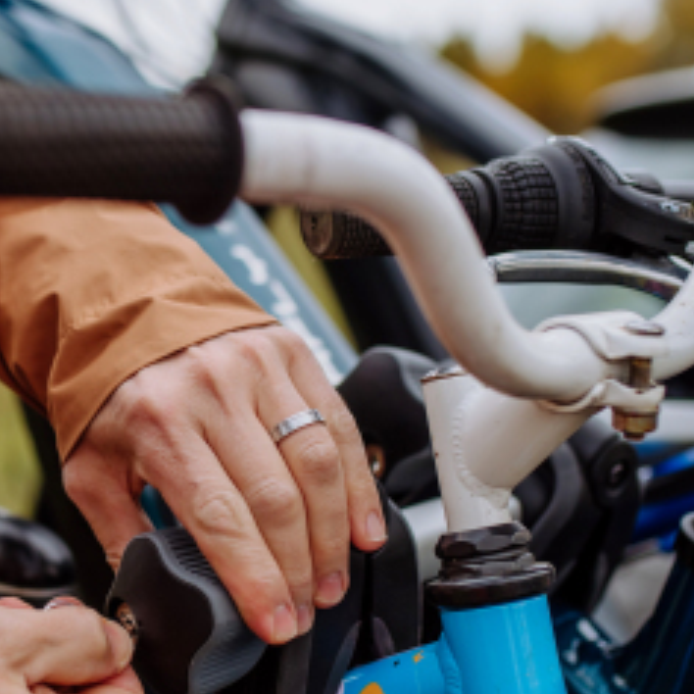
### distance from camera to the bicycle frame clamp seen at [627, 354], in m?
around 0.62 m

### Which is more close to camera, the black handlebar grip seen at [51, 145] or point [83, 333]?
the black handlebar grip seen at [51, 145]

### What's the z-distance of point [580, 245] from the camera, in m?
around 0.70 m

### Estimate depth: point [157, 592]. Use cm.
around 70 cm

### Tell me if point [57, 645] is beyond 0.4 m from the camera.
yep

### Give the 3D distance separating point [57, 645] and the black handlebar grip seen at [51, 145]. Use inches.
around 10 in

